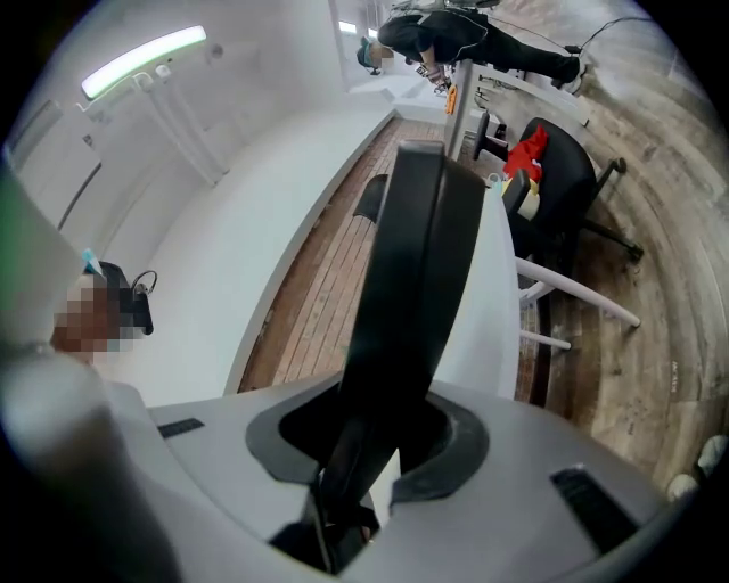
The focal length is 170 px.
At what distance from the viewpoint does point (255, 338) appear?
72.1 centimetres

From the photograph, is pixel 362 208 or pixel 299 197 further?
pixel 299 197

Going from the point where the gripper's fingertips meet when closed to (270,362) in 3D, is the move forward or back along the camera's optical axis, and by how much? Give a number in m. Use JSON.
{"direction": "forward", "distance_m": 0.612}

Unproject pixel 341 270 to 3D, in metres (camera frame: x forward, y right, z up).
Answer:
(0.863, -0.134, 0.102)

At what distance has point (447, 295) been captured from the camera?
57mm

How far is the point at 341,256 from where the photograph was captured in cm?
89.3

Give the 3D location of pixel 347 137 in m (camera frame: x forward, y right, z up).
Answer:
(1.208, -0.172, 1.340)

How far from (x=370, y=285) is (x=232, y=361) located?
0.851 metres

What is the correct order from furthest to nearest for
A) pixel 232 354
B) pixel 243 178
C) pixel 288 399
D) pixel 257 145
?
1. pixel 257 145
2. pixel 243 178
3. pixel 232 354
4. pixel 288 399

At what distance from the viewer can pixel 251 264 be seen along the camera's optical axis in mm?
772

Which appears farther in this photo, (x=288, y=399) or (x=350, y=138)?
(x=350, y=138)

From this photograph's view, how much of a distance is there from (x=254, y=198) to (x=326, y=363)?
3.820 ft

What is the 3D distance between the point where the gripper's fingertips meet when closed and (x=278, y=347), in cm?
79.0

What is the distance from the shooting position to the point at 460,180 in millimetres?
48

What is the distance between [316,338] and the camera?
2.449 feet

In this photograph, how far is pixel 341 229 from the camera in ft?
3.167

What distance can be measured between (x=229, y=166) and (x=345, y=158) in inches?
55.94

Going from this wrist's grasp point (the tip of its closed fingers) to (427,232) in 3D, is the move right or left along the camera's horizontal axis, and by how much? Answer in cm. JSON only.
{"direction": "right", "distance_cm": 2.6}

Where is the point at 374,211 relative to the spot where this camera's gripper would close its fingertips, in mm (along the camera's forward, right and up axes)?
(670, 38, 430)

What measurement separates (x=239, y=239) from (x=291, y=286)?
0.444 metres

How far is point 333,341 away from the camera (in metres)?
0.736

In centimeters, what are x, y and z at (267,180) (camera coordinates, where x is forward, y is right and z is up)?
(105.6, -75.3, 82.6)

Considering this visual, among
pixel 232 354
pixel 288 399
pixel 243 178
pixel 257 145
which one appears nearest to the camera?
pixel 288 399

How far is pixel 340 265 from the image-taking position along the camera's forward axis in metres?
0.875

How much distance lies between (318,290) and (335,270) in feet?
0.444

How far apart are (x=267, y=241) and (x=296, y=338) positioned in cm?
52.3
